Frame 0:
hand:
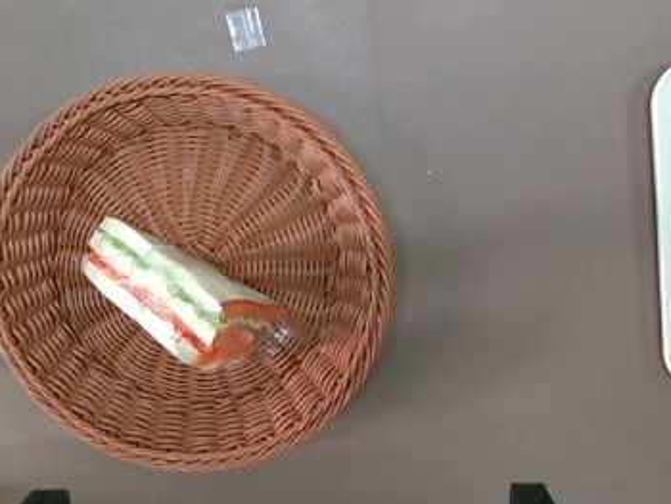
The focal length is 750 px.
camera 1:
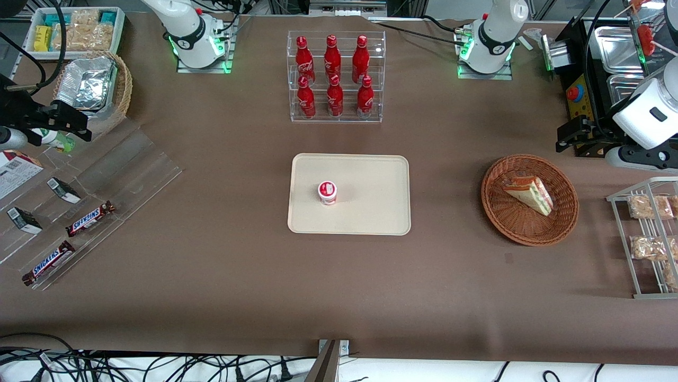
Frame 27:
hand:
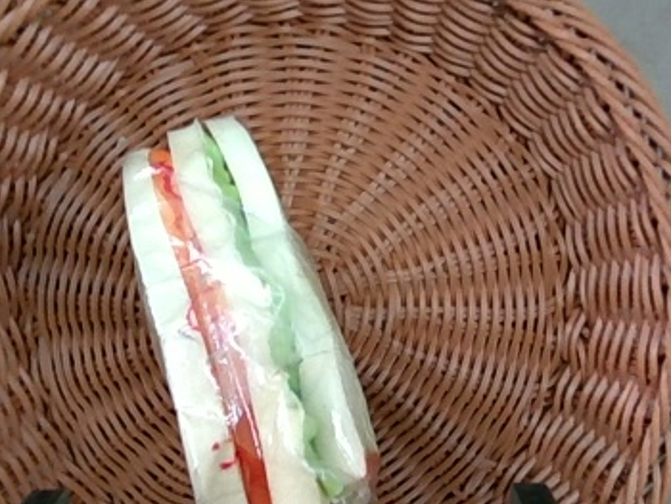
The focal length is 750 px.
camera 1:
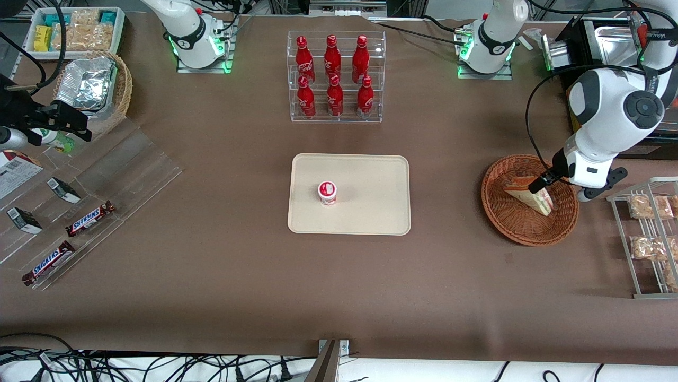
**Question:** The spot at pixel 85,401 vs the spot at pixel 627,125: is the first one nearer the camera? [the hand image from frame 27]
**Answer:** no

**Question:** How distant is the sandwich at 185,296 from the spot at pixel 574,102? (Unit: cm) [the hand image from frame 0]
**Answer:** 32.6 centimetres

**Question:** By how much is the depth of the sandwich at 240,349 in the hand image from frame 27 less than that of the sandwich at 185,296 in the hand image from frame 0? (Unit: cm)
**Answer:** 27.3 centimetres

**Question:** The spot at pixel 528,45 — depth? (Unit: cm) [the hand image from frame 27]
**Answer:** 25.5 centimetres

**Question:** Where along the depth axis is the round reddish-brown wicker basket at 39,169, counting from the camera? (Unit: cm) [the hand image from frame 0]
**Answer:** 52.8 centimetres

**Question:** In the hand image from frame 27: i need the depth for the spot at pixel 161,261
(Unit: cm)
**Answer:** 24.0 centimetres

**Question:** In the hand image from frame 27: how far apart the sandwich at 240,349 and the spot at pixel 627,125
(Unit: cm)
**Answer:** 14.5 centimetres

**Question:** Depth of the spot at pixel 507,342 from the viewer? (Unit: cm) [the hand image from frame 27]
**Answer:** 29.6 centimetres

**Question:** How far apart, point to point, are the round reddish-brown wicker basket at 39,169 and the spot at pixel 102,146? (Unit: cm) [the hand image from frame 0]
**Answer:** 4.9 centimetres

